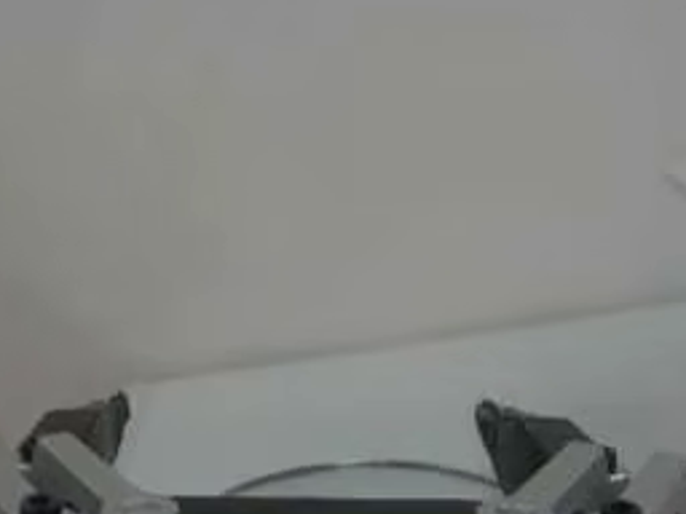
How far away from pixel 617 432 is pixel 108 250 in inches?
15.74

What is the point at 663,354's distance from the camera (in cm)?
62.0

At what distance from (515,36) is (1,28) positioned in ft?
1.275

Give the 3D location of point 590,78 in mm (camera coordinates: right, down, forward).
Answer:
(180, -131, 653)

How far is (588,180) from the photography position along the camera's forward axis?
0.675 metres

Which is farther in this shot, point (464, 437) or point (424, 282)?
point (424, 282)

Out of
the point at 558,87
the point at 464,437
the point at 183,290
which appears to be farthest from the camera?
the point at 183,290

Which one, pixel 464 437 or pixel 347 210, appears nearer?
pixel 464 437

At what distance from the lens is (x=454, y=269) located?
2.285ft

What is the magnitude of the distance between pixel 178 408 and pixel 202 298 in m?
0.093

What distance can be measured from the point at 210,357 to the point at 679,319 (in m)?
0.359

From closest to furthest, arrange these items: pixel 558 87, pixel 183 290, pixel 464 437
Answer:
pixel 464 437, pixel 558 87, pixel 183 290

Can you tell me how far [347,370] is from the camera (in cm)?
67.6

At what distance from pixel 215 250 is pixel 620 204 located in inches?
12.27

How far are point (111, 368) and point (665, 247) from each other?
0.451 meters

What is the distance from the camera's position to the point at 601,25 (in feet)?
2.105

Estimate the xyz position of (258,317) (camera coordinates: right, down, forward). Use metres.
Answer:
(-0.070, 0.048, 0.713)

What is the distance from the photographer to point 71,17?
647 mm

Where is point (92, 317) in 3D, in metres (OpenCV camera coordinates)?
(-0.208, 0.049, 0.719)

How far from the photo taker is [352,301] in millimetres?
706

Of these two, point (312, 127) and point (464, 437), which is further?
point (312, 127)

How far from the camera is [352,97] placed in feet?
2.166

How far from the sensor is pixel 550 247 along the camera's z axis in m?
0.690
